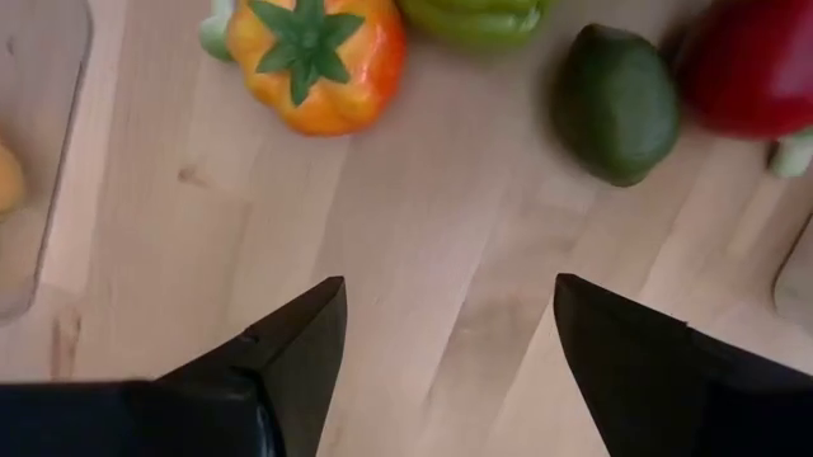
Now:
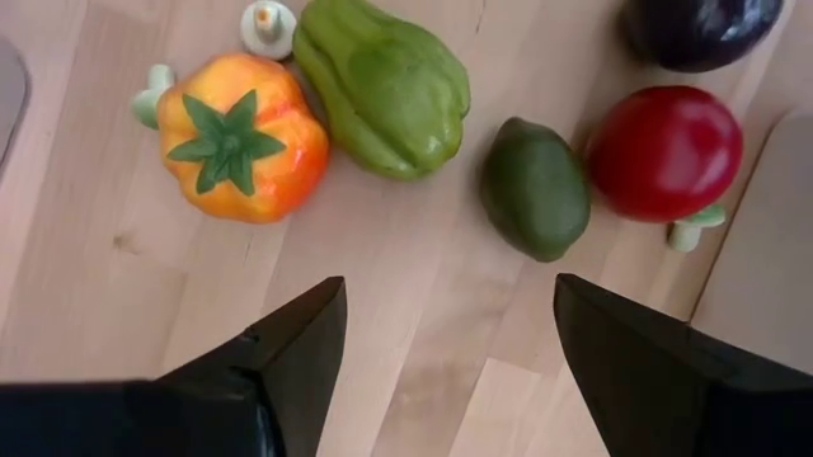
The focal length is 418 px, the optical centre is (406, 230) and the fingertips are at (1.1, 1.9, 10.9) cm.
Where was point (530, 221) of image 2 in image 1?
[608, 140]
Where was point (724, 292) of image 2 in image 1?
out of view
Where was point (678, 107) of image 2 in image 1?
out of view
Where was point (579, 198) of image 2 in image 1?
[667, 113]
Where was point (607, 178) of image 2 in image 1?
[703, 88]
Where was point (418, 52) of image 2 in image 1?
out of view
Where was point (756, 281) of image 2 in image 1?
out of view
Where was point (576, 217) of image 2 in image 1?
[662, 135]
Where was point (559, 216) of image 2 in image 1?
[642, 134]
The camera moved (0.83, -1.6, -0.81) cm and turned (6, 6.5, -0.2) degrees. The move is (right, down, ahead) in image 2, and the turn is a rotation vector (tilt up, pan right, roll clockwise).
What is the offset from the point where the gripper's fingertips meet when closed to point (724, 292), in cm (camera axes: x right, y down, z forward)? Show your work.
In image 1: out of view, so can't triangulate
Depth ≈ 23.9 cm
Right of the camera ≈ 18.5 cm
Down from the camera ≈ 3.6 cm
From the fingertips = (right, down, depth) - fingertips = (18.5, 3.6, 23.9) - (1.1, 1.9, 10.9) = (17.4, 1.7, 13.0) cm
Between the fingers? no
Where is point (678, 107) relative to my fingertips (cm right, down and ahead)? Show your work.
In image 1: out of view, so can't triangulate
Depth ≈ 19.5 cm
Right of the camera ≈ 12.9 cm
Down from the camera ≈ -5.8 cm
From the fingertips = (right, down, depth) - fingertips = (12.9, -5.8, 19.5) - (1.1, 1.9, 10.9) = (11.8, -7.7, 8.6) cm
Between the fingers? no
